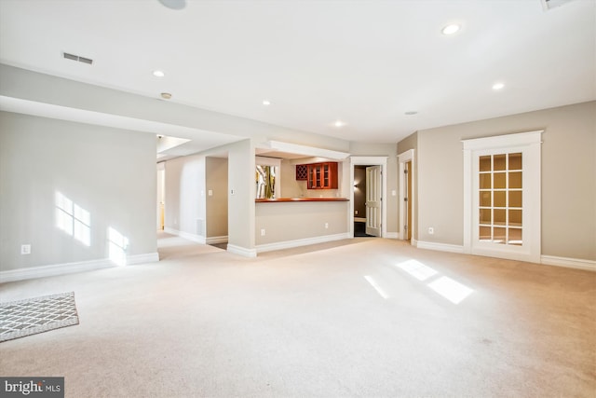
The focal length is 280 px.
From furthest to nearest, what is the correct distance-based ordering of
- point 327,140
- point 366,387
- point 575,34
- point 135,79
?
1. point 327,140
2. point 135,79
3. point 575,34
4. point 366,387

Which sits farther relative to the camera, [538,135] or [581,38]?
[538,135]

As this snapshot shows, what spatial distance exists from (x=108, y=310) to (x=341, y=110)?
398 cm

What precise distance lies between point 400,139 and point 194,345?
20.4 ft

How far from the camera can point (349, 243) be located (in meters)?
6.35

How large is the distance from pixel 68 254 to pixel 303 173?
592 cm

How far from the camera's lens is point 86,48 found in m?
2.65

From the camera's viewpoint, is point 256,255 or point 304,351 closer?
point 304,351

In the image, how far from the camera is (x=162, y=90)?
366 centimetres

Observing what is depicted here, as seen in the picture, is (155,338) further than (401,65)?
No

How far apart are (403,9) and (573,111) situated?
3.97 meters

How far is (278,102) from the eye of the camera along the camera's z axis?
13.4 ft

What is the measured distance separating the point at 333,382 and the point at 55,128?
4.62m

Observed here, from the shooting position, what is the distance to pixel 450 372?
1.76 meters

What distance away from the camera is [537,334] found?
2.23 m

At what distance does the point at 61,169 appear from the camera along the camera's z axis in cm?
390

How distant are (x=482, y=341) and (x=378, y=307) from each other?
888 millimetres

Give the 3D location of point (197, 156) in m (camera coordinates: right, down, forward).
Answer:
(-2.39, -1.02, 6.71)

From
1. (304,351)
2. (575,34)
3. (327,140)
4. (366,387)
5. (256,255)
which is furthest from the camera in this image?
(327,140)

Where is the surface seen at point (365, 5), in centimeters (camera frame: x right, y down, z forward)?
(49, -140, 204)

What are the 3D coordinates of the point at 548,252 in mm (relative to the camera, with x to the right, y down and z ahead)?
(3956, 840, 4457)

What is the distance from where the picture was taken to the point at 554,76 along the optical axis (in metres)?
3.28

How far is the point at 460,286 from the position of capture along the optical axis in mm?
3391
